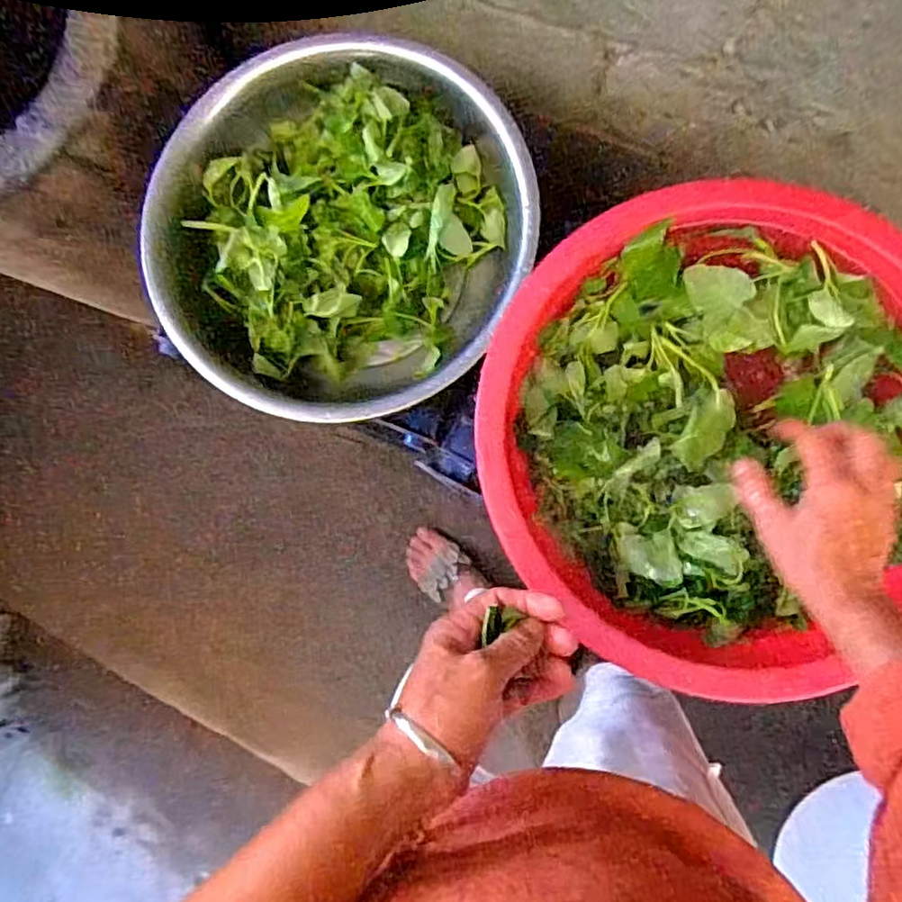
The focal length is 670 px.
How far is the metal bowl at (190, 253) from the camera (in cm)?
63.2
